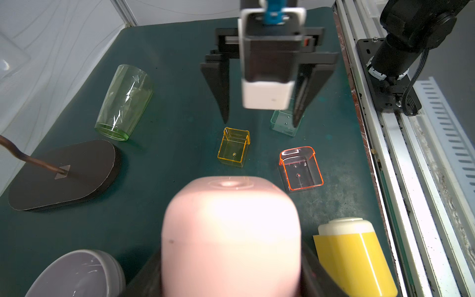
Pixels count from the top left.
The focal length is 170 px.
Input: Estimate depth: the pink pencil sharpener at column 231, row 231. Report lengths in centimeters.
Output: The pink pencil sharpener at column 231, row 231 sits about 6.4 centimeters away.
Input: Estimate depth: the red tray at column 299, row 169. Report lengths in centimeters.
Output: The red tray at column 299, row 169 sits about 28.8 centimeters away.
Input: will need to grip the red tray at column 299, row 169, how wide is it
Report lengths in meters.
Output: roughly 0.066 meters
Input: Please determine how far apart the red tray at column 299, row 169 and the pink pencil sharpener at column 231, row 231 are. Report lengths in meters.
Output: It's about 0.251 meters.
